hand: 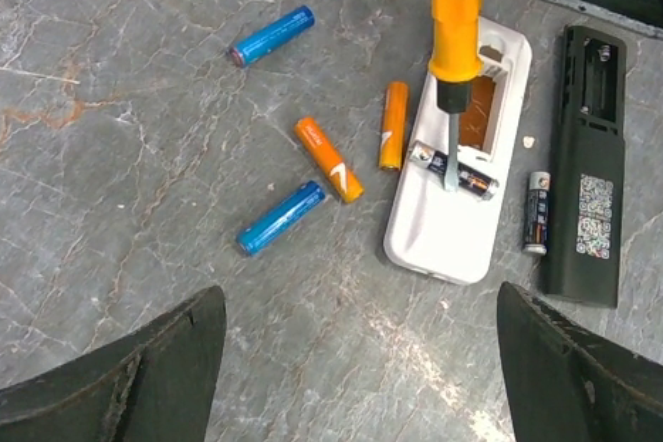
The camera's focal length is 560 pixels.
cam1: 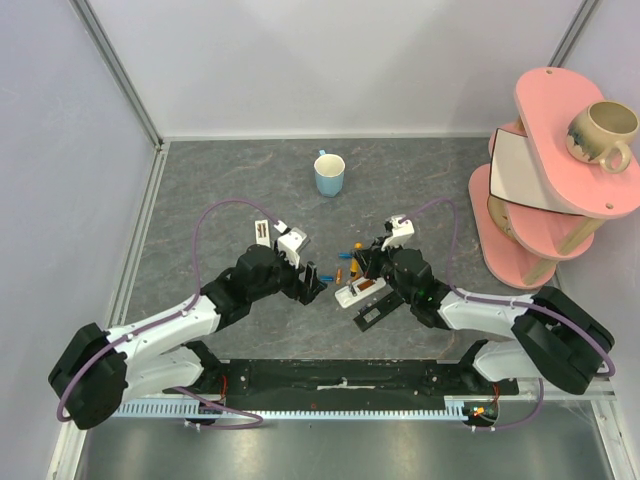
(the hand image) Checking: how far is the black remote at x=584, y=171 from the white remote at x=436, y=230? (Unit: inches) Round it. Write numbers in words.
three inches
